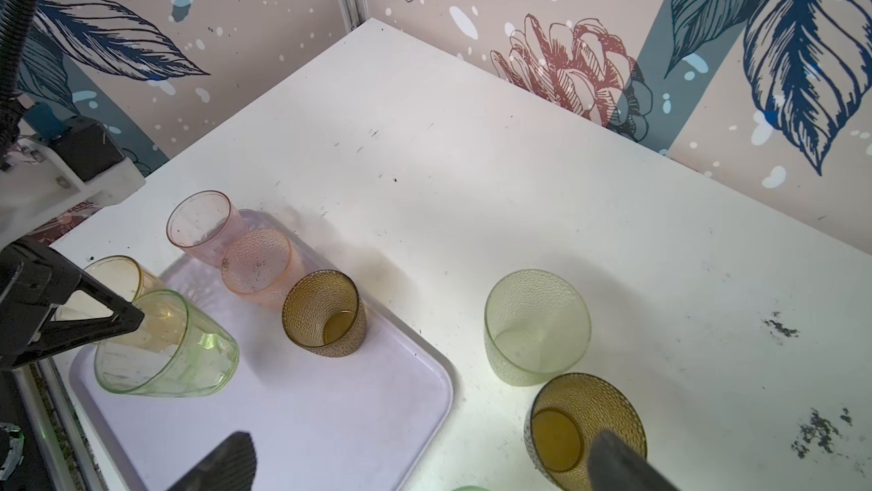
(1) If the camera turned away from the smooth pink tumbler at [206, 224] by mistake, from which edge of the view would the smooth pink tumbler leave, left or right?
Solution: left
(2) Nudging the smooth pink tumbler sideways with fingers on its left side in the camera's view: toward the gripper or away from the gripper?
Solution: toward the gripper
